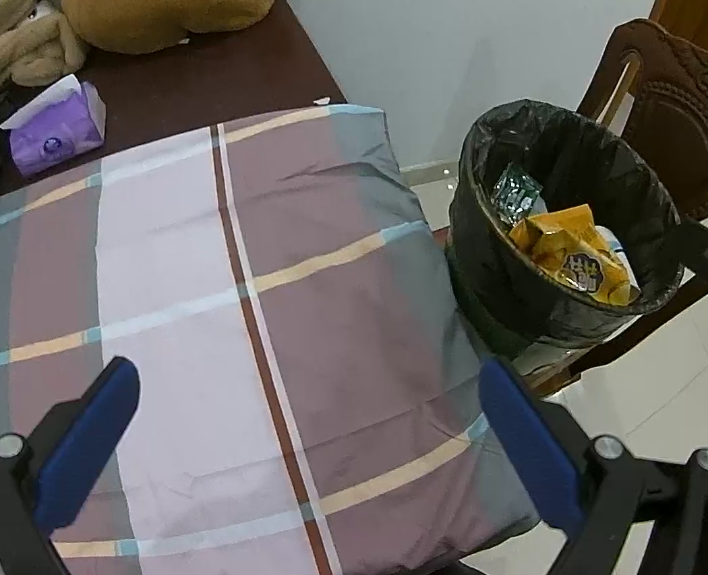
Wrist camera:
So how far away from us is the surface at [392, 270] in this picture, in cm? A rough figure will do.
39 cm

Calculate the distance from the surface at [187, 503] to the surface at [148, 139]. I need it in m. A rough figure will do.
0.43 m

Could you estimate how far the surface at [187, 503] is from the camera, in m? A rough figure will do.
0.29 m

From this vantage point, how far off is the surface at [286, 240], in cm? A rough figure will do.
40 cm

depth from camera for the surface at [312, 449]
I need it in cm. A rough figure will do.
32 cm

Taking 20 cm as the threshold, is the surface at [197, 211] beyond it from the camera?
Yep

